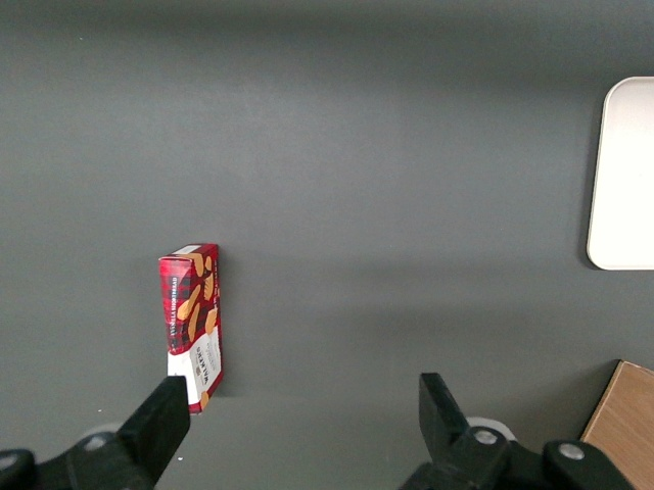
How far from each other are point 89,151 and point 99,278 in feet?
0.558

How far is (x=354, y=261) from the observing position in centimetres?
54.7

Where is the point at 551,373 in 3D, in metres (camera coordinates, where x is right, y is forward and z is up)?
(0.324, 0.576, -0.180)

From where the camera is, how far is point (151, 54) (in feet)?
1.644

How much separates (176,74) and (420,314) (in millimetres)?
457

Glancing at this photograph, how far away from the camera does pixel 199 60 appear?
50.3 cm

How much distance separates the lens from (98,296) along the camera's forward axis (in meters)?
0.545

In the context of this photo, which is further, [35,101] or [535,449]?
[535,449]

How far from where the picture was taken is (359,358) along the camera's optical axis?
0.570 metres

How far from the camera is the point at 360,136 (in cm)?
52.0

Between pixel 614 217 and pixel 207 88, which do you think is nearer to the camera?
pixel 207 88

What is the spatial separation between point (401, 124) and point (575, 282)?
33.4 cm

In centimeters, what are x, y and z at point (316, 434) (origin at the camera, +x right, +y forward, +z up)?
(-2.0, 58.8, -27.4)

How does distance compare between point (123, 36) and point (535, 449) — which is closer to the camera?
point (123, 36)

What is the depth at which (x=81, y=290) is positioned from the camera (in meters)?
0.544

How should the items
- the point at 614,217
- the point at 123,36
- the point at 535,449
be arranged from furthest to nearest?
the point at 535,449, the point at 614,217, the point at 123,36

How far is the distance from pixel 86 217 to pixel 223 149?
208 mm

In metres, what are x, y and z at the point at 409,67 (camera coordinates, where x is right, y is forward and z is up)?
(0.102, 0.508, 0.235)

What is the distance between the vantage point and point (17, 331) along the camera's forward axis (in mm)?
549

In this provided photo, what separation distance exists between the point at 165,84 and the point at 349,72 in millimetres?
238

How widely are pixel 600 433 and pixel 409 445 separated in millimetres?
271

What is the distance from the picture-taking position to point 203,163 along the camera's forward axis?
0.522m

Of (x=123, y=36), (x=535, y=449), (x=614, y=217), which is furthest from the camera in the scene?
(x=535, y=449)
